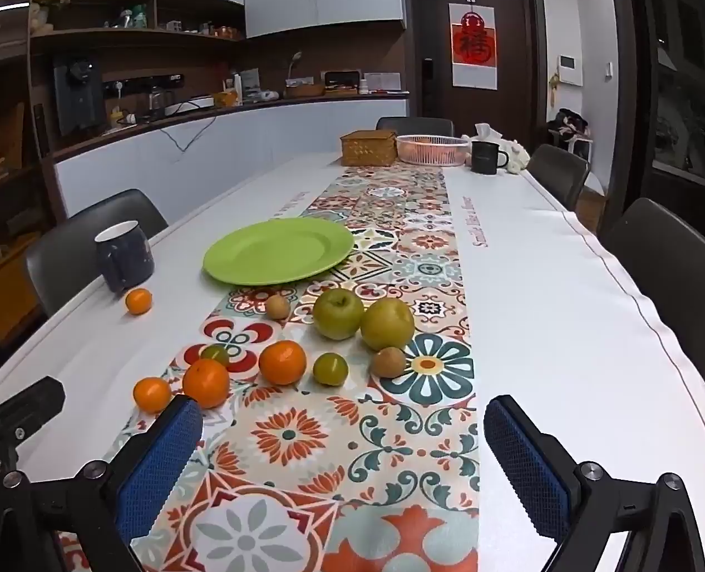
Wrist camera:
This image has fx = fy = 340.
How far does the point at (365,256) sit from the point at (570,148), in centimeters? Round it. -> Somewhere around 199 centimeters.
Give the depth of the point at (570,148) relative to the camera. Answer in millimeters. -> 1705 millimeters.
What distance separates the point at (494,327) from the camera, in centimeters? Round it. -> The point at (494,327) sits about 34 centimeters away.
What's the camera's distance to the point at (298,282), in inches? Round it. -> Approximately 17 inches.
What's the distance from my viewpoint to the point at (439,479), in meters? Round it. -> It's 0.20 meters away.
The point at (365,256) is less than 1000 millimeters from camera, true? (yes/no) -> Yes
